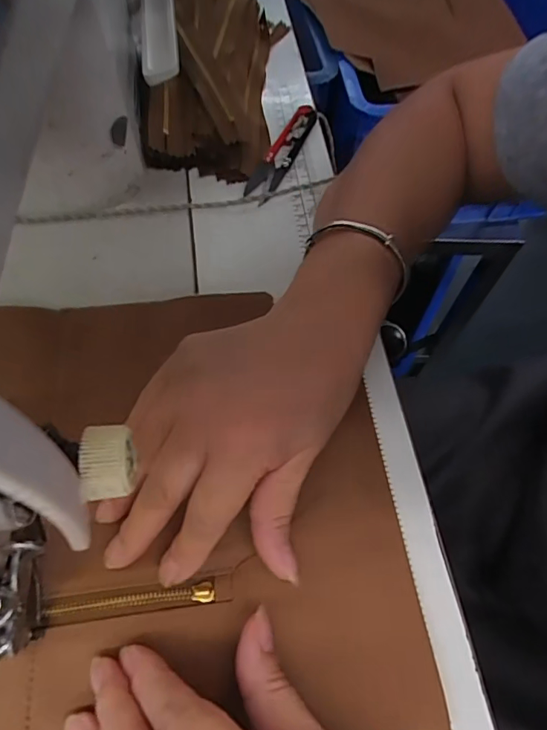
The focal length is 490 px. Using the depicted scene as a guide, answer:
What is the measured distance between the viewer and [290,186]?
14.23 inches

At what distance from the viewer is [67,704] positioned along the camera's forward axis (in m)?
0.209

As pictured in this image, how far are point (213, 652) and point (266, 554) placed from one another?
0.050 metres

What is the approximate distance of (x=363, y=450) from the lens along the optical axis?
0.252 meters

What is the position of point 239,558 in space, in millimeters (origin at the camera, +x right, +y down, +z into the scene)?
(-16, 94, 236)

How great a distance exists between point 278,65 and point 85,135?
0.257 m

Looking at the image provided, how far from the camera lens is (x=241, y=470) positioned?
7.79 inches

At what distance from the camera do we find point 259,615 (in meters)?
0.209

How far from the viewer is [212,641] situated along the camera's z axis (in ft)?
0.731

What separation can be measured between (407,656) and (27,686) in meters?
0.167

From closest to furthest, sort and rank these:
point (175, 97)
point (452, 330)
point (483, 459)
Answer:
point (175, 97) → point (483, 459) → point (452, 330)

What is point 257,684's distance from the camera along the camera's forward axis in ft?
0.641

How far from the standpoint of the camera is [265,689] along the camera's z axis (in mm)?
194

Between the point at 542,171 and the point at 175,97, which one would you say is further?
the point at 175,97

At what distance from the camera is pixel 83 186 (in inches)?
12.75

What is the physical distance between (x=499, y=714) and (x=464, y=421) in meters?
0.221

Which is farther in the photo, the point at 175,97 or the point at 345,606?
the point at 175,97

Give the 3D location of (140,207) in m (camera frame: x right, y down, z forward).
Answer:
(-0.095, -0.113, 0.346)

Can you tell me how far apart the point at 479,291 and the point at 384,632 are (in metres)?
0.692

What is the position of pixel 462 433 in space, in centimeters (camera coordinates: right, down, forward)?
(17.0, 6.2, 43.7)

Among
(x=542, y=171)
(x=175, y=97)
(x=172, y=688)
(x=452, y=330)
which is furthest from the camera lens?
(x=452, y=330)

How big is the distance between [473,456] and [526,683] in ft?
0.555

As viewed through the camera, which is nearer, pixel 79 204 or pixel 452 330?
pixel 79 204
